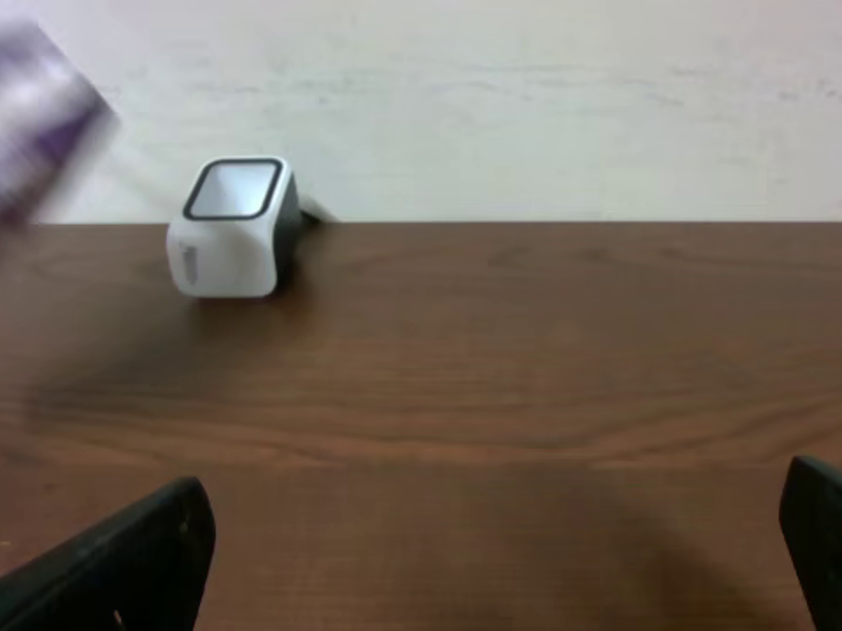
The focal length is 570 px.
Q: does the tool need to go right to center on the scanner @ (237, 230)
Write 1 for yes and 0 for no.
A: 0
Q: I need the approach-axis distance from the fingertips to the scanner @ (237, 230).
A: 36.1 cm
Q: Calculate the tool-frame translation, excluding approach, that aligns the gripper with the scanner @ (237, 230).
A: 19.6 cm to the left, 5.5 cm down
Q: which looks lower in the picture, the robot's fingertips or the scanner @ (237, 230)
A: the robot's fingertips
